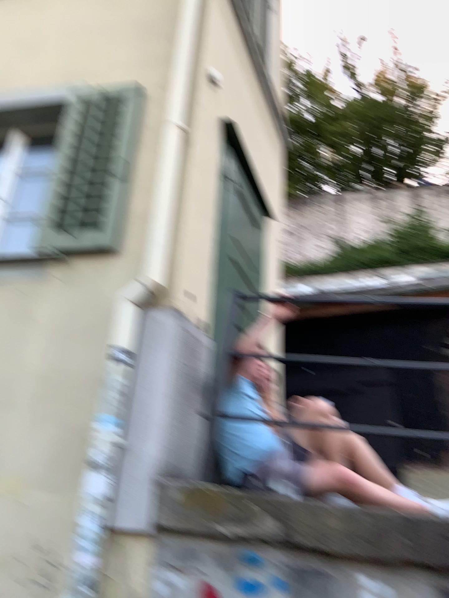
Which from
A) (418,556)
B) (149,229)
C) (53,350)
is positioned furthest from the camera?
(149,229)

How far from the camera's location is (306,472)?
227 centimetres

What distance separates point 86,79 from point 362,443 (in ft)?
9.77

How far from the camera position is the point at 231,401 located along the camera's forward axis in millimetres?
2590

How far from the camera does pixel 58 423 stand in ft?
7.52

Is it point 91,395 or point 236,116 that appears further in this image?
point 236,116

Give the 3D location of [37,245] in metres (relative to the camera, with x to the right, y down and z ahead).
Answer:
(-1.03, -0.26, 2.76)

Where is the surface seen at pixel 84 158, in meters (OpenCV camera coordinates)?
(-0.83, -0.80, 2.97)

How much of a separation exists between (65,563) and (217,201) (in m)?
2.08

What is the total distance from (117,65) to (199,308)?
75.7 inches

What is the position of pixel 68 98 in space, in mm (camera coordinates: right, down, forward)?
(-1047, -1309, 3348)

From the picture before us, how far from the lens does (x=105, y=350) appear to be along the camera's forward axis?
2.38m

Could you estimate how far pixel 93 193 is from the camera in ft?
9.27

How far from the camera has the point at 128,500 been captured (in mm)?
2031

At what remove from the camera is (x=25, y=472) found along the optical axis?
222cm

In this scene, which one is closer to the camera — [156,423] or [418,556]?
[418,556]

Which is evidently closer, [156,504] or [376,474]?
[156,504]

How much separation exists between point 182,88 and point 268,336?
1.65 meters

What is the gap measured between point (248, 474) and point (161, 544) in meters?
0.61

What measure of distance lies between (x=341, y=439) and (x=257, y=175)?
7.28ft

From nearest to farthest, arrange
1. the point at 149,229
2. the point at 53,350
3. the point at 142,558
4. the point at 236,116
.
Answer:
1. the point at 142,558
2. the point at 53,350
3. the point at 149,229
4. the point at 236,116

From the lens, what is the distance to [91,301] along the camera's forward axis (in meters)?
2.55

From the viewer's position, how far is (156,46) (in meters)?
3.43
